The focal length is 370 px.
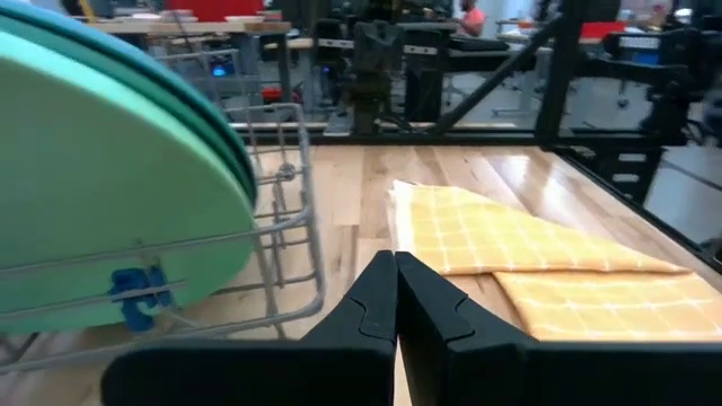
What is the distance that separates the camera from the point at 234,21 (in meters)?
2.068

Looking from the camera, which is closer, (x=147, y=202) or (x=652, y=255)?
(x=147, y=202)

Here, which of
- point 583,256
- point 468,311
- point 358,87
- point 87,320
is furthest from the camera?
point 358,87

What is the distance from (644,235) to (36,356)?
0.597 meters

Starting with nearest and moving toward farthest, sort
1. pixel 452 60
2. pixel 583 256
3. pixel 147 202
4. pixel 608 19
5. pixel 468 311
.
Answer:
pixel 468 311 < pixel 147 202 < pixel 583 256 < pixel 452 60 < pixel 608 19

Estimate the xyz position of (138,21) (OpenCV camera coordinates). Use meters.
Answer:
(-1.296, -1.062, 2.077)

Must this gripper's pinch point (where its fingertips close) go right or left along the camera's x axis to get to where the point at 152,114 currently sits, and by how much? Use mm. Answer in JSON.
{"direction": "left", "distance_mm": 89}

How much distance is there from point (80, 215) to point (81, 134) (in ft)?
0.174

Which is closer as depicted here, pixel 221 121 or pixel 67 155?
pixel 67 155

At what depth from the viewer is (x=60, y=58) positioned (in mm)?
117

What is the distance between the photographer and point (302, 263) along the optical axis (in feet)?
1.251

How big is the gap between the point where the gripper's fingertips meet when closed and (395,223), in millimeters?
338

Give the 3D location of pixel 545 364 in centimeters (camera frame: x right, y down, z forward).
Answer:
(1.8, 1.5, 3.5)

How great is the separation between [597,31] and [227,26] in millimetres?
2924

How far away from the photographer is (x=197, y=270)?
0.717ft

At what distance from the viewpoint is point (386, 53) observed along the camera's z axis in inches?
20.20

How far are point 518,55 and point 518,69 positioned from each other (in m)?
0.024

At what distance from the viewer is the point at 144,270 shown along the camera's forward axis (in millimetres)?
197

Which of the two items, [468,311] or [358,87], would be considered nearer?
[468,311]

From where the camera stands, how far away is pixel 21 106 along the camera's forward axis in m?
0.121

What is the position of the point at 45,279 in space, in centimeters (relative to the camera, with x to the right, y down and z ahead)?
(-17.7, 4.0, 20.1)

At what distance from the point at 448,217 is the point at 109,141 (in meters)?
0.367

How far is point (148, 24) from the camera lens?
6.733ft

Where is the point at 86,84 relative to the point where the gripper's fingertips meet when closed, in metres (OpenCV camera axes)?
(-0.100, -0.059, 0.007)

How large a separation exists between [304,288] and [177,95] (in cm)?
21.6

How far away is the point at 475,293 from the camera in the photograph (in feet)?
1.096

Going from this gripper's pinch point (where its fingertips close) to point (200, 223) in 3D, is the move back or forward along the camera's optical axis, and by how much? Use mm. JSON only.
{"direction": "forward", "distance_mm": 78}
